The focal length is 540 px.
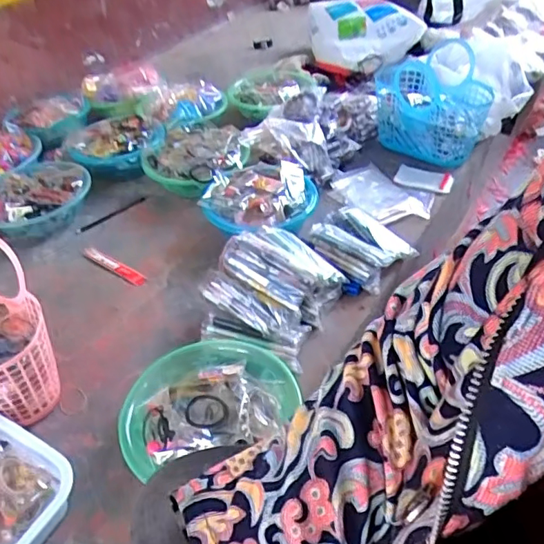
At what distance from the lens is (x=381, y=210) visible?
1134mm

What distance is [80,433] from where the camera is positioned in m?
0.80

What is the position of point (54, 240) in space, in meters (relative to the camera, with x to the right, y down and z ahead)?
(-0.471, -0.068, 1.170)

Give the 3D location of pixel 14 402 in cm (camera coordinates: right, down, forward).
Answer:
(-36.0, 18.2, 75.5)

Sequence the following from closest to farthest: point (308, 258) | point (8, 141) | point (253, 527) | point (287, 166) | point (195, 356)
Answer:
point (253, 527) → point (195, 356) → point (308, 258) → point (287, 166) → point (8, 141)

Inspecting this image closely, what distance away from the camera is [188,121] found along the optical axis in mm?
1357

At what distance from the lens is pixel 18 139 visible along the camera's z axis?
4.522 ft

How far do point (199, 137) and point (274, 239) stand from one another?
47.7cm

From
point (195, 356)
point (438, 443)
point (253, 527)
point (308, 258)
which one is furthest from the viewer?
point (308, 258)

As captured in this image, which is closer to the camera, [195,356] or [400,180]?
[195,356]

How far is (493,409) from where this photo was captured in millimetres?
178

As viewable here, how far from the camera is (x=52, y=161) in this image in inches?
51.87

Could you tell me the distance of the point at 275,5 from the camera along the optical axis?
2229mm

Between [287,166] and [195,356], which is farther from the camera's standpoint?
[287,166]

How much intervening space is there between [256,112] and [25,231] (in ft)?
2.22

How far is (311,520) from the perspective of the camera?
1.105 ft

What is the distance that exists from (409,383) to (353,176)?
935 mm

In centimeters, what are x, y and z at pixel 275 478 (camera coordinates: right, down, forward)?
(0.2, 13.7, 35.6)

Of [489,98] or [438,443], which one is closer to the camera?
[438,443]

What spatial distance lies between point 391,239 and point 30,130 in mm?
1012

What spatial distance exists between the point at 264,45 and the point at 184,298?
124.5cm

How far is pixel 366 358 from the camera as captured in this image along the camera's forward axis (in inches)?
14.85

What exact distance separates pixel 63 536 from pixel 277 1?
213.0cm
